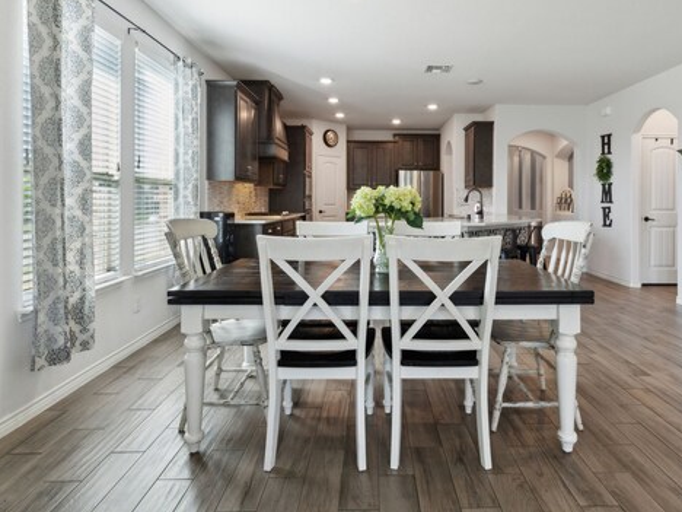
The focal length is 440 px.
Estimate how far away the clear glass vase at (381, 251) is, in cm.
242.7
